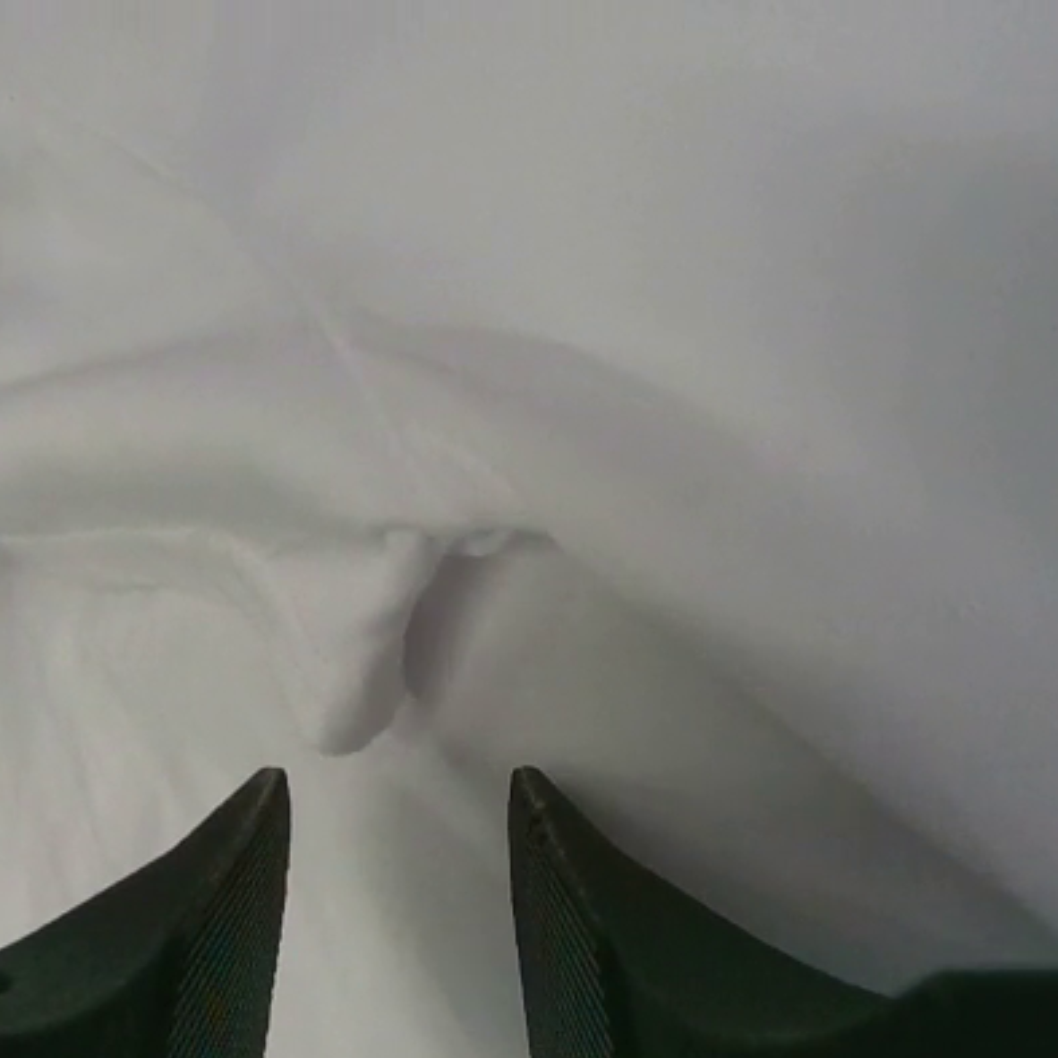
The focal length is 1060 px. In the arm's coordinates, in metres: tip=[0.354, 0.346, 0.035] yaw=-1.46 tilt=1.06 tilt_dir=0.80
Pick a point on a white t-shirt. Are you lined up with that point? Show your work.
White t-shirt: pixel (707, 409)
Spot straight below the gripper: (485, 772)
Offset right in the image ≈ 0.038 m
Offset up in the image ≈ 0.051 m
Image right, in the arm's axes = (cos(yaw), sin(yaw)) = (cos(-1.46), sin(-1.46)) = (0.111, -0.994)
Image up, in the arm's axes = (-sin(yaw), cos(yaw)) = (0.994, 0.111)
Move = offset right × image right + offset up × image up = 0.038 × (0.111, -0.994) + 0.051 × (0.994, 0.111) = (0.055, -0.032) m
New position = tip + move = (0.354, 0.346) + (0.055, -0.032) = (0.409, 0.314) m
Distance to move = √(0.055² + (-0.032)²) = 0.064 m
Lined up (within 0.02 m)? 0.064 ≥ 0.02, so no
